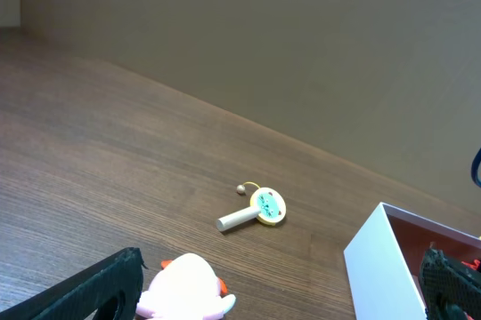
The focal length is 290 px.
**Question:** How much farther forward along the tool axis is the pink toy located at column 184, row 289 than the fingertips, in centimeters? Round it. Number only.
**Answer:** 8

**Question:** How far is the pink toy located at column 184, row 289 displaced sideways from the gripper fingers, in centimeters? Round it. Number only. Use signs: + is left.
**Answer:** +7

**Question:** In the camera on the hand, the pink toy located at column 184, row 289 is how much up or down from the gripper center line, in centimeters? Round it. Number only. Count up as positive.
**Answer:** -11

